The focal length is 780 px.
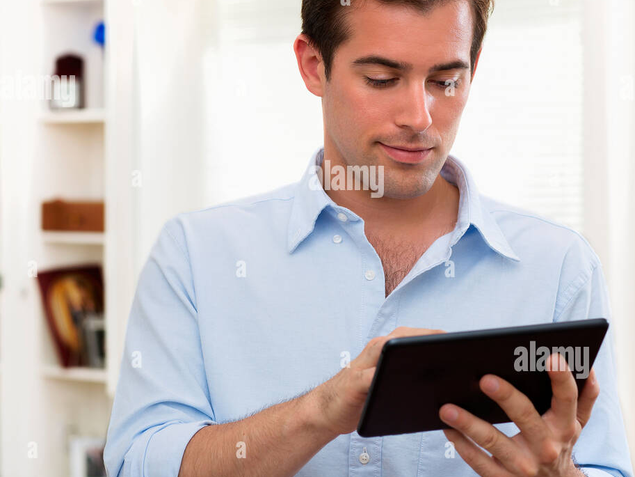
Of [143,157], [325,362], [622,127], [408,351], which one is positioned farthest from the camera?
[143,157]

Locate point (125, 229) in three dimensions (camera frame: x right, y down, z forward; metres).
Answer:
(-0.67, -0.03, 2.74)

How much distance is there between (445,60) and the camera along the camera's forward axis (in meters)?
1.13

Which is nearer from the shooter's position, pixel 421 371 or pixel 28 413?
pixel 421 371

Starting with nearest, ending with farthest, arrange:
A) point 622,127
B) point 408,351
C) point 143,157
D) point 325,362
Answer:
1. point 408,351
2. point 325,362
3. point 622,127
4. point 143,157

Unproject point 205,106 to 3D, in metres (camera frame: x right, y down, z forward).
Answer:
(-0.41, -0.49, 2.88)

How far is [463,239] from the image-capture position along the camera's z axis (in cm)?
117

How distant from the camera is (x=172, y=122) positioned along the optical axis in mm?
2833

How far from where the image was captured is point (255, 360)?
1139mm

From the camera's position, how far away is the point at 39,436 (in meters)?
2.92

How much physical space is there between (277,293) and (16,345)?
2.01m

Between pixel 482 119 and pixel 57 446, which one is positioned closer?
pixel 482 119

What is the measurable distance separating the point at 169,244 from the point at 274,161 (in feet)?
5.31

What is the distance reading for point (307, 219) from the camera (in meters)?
1.19

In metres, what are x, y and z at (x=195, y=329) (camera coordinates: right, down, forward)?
(-0.18, 0.13, 1.15)

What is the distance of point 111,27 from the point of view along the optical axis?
267 centimetres

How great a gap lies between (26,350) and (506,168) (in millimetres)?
1822

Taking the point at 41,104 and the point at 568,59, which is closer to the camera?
the point at 568,59

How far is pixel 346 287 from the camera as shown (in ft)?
3.79

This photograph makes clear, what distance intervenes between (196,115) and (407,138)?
1.87 metres

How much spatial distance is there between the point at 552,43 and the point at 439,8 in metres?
1.39

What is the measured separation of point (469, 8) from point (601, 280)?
46 cm

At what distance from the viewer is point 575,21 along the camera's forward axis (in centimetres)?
236
